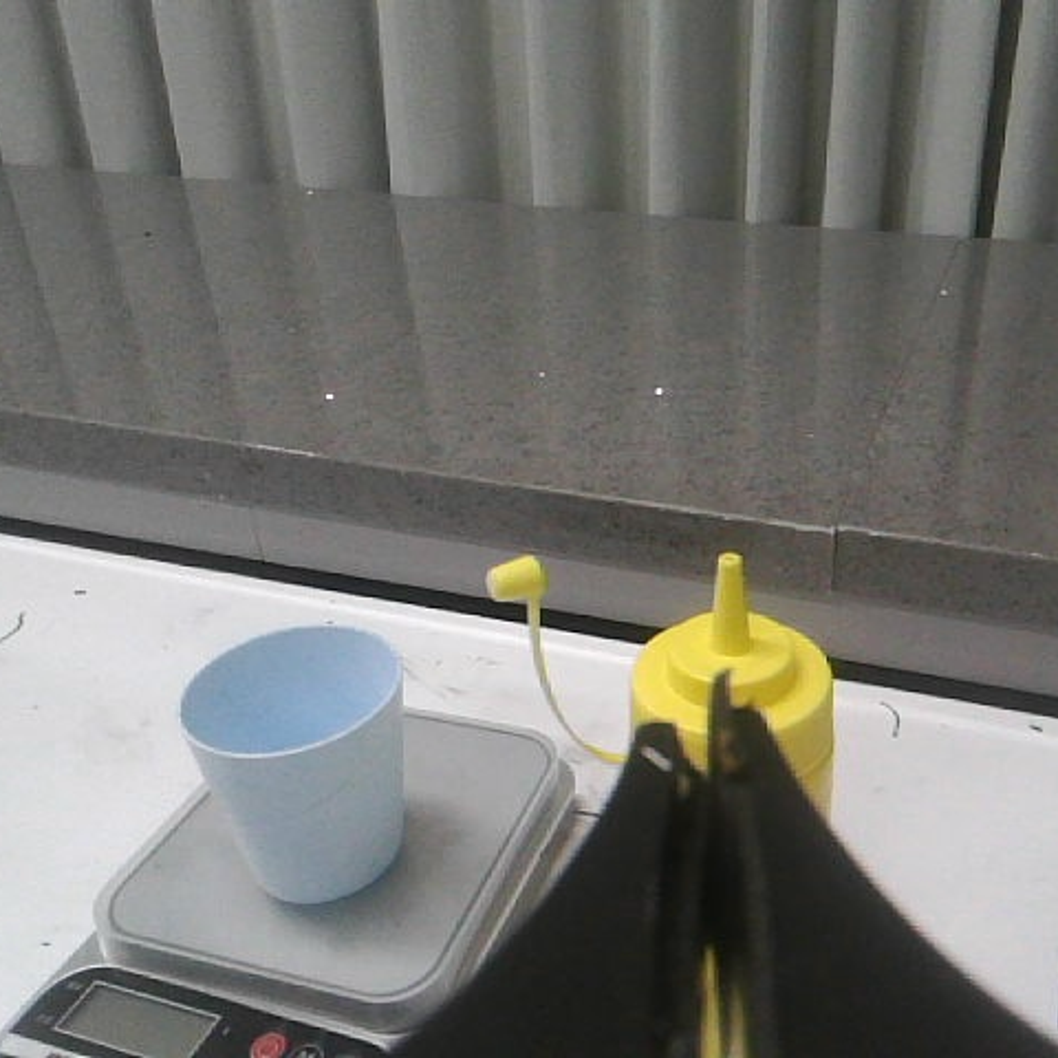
**To put the scale at pixel x=197, y=968 at the cup, which way in the frame must it move? Answer with up or down. Return JSON.**
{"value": "up"}

**Say right or left: which way should the scale at pixel x=197, y=968 move to be centred horizontally in this photo? Return JSON.**
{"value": "right"}

